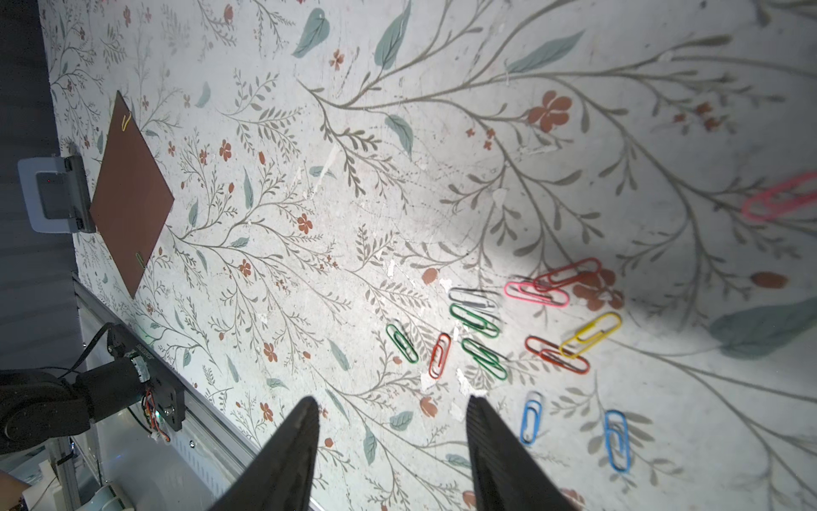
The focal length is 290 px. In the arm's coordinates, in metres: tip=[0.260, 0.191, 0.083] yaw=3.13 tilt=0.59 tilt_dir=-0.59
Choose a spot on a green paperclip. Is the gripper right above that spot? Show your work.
Green paperclip: at (483, 327)
Going straight down, the gripper lands at: (463, 329)
Offset right in the image ≈ 0.011 m
Offset up in the image ≈ 0.004 m
Image right, in the arm's axes = (cos(yaw), sin(yaw)) = (cos(3.13), sin(3.13)) = (-1.000, 0.012)
Image up, in the arm's axes = (-sin(yaw), cos(yaw)) = (-0.012, -1.000)
Move = offset right · image right + offset up · image up = 0.011 · (-1.000, 0.012) + 0.004 · (-0.012, -1.000) = (-0.011, -0.004) m
Goal = tip + move = (0.260, 0.191) + (-0.011, -0.004) = (0.249, 0.187) m
Length of the move = √((-0.011)² + (-0.004)²) = 0.012 m
Lined up (within 0.02 m)? 0.012 < 0.02, so yes
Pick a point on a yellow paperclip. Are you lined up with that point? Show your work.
Yellow paperclip: at (602, 334)
Going straight down, the gripper lands at: (463, 329)
Offset right in the image ≈ 0.063 m
Offset up in the image ≈ 0.013 m
Image right, in the arm's axes = (cos(yaw), sin(yaw)) = (cos(3.13), sin(3.13)) = (-1.000, 0.012)
Image up, in the arm's axes = (-sin(yaw), cos(yaw)) = (-0.012, -1.000)
Move = offset right · image right + offset up · image up = 0.063 · (-1.000, 0.012) + 0.013 · (-0.012, -1.000) = (-0.063, -0.012) m
Goal = tip + move = (0.260, 0.191) + (-0.063, -0.012) = (0.197, 0.179) m
Length of the move = √((-0.063)² + (-0.012)²) = 0.064 m
Lined up (within 0.02 m)? 0.064 ≥ 0.02, so no
